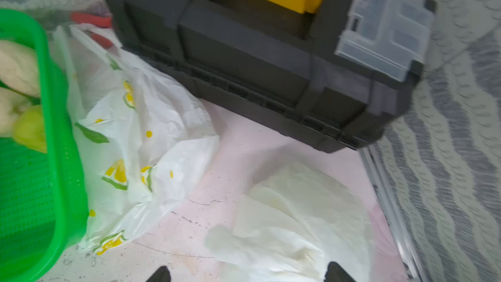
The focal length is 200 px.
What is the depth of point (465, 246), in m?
0.309
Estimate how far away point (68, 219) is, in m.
0.242
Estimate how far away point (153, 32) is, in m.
0.256
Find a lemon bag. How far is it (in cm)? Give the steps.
Pixel: (146, 137)
Edge pixels: (75, 141), (211, 124)
Apparent size = √((211 - 75)² + (141 - 124)²) = 137 px
Real size ≈ 21.9 cm
Distance = focal length · real size / apparent size = 200 · 21.9 / 137 = 32.0 cm
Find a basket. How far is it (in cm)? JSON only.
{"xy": [34, 183], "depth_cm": 32.9}
